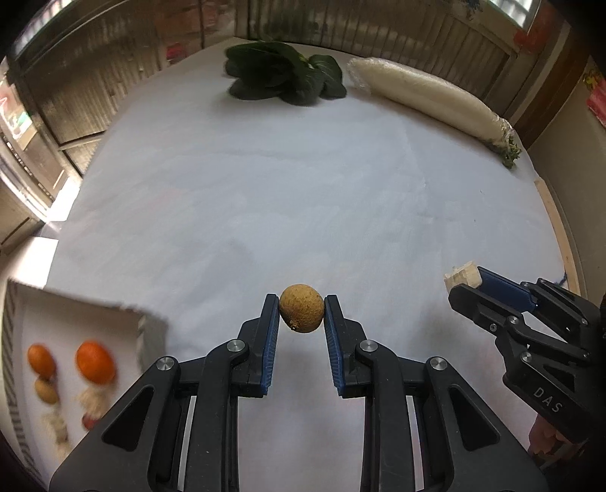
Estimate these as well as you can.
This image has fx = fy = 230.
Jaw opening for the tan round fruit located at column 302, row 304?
24 millimetres
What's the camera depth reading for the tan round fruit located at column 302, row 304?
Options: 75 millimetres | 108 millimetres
108 millimetres
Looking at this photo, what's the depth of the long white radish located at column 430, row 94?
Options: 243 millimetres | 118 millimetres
243 millimetres
